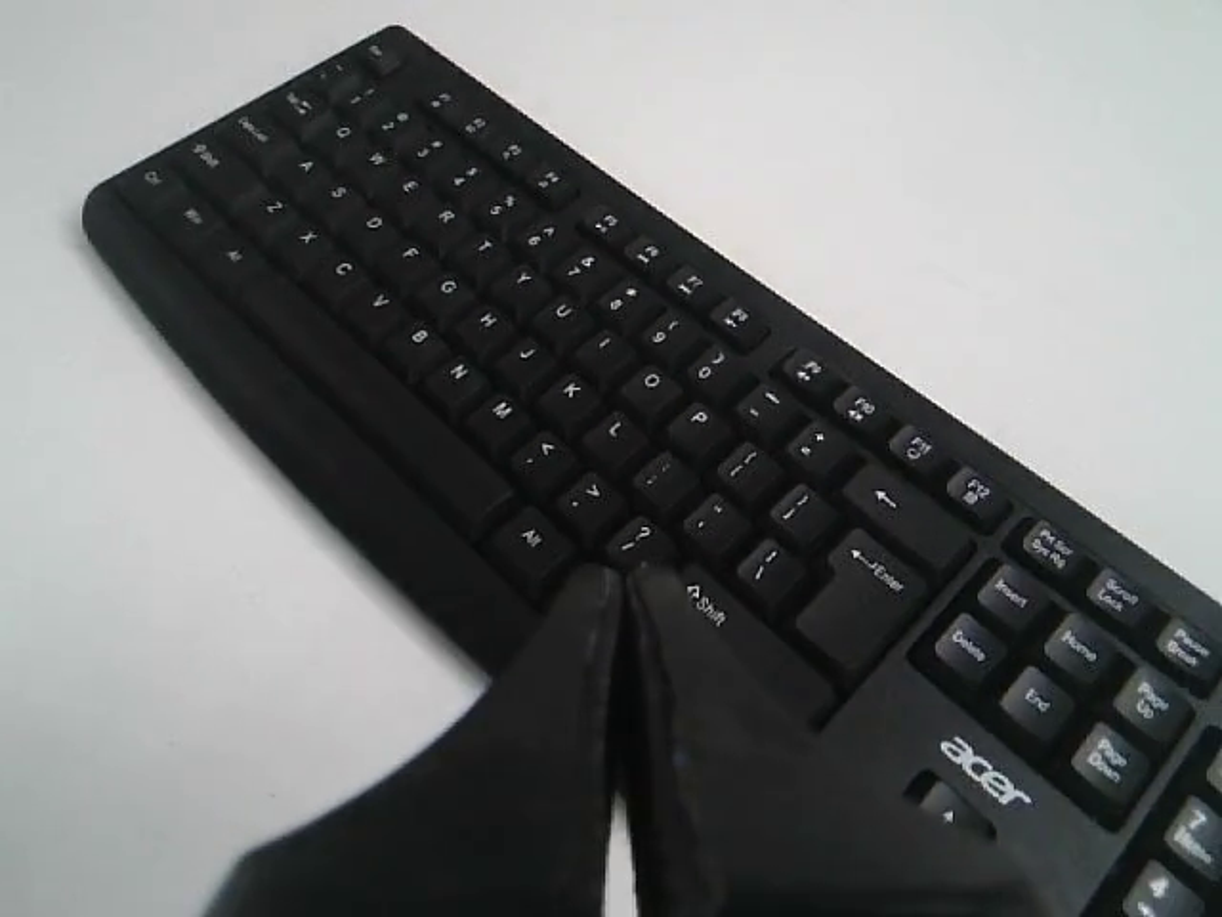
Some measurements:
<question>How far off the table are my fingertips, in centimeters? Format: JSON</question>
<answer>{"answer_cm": 13}</answer>
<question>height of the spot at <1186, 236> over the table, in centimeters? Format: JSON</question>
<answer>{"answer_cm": 0}</answer>
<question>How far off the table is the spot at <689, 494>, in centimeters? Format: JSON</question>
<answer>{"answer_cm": 2}</answer>
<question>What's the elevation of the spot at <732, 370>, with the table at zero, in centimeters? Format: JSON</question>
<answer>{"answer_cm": 2}</answer>
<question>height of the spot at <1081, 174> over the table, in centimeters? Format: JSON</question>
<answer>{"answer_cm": 0}</answer>
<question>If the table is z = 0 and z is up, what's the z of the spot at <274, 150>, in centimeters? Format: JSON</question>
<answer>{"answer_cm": 2}</answer>
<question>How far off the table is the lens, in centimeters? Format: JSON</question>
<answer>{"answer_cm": 25}</answer>
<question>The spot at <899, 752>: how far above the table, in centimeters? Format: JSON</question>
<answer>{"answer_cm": 2}</answer>
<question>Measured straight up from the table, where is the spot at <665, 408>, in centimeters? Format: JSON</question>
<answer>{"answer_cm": 2}</answer>
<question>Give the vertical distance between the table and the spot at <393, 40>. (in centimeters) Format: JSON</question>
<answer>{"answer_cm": 2}</answer>
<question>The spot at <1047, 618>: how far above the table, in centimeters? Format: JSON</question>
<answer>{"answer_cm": 2}</answer>
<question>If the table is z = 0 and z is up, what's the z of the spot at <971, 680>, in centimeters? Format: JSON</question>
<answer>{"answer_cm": 2}</answer>
